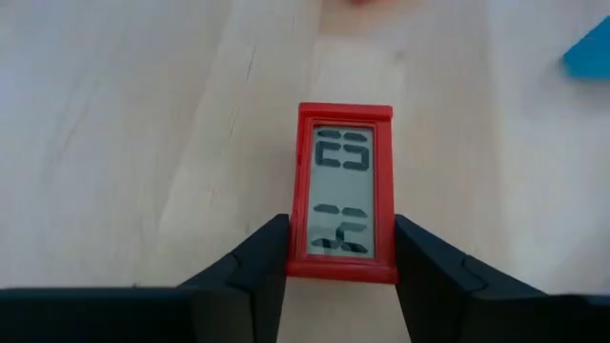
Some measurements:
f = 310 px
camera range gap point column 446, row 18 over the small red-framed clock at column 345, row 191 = 7.5 cm.
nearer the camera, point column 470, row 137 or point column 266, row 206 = Point column 266, row 206.
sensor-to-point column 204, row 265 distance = 11.6 cm.
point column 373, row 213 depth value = 9.8 cm.
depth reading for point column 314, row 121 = 11.0 cm.
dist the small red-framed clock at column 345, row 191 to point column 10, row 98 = 15.1 cm.
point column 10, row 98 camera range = 13.4 cm.
